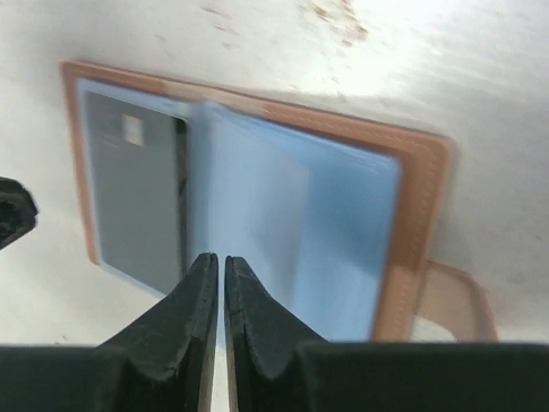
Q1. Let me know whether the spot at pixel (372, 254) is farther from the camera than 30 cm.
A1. No

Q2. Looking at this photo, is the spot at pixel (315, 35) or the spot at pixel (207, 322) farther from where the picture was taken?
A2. The spot at pixel (315, 35)

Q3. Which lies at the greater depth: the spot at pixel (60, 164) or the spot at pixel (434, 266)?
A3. The spot at pixel (60, 164)

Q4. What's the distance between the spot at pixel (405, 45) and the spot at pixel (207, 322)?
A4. Approx. 9.2 cm

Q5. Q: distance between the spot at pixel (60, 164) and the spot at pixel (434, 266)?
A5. Approx. 18.0 cm

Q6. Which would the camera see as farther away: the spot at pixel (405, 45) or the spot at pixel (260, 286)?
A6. The spot at pixel (405, 45)

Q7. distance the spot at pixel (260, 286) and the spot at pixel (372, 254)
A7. Approx. 6.5 cm

